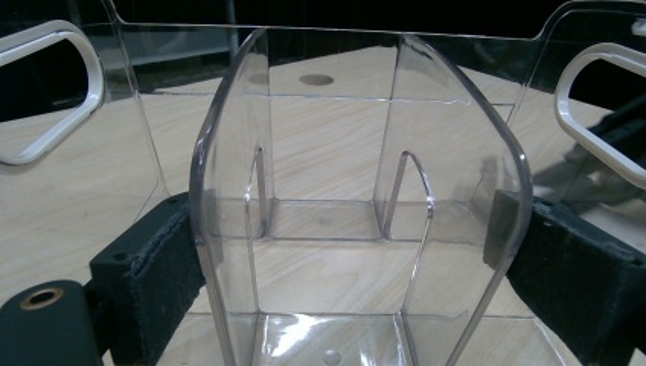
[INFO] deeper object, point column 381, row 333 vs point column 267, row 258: Point column 267, row 258.
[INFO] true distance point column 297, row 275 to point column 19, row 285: 158 mm.
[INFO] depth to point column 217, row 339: 166 mm.
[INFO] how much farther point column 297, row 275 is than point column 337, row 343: 36 mm.
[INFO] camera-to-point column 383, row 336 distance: 171 mm.
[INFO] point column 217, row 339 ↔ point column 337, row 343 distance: 61 mm.
